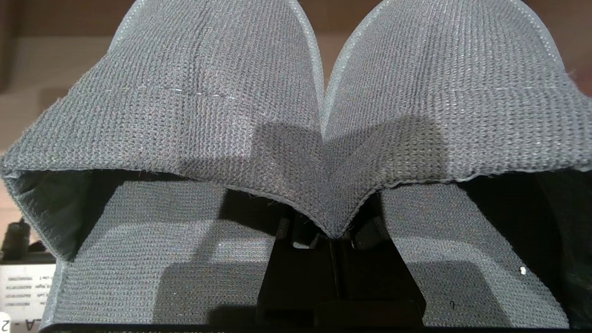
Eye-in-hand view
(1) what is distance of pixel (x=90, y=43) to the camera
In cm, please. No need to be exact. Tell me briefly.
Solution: The range from the camera to pixel (x=90, y=43) is 65 centimetres.
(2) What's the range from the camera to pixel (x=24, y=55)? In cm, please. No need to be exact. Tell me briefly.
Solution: Pixel (x=24, y=55) has a depth from the camera of 65 centimetres.
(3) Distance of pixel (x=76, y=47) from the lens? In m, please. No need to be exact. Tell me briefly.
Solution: The distance between the lens and pixel (x=76, y=47) is 0.65 metres.
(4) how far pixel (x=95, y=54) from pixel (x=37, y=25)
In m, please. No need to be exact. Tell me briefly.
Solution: Pixel (x=95, y=54) and pixel (x=37, y=25) sit about 0.15 metres from each other.
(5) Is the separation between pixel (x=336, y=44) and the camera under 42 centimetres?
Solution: no
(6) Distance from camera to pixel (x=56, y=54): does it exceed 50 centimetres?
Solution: yes
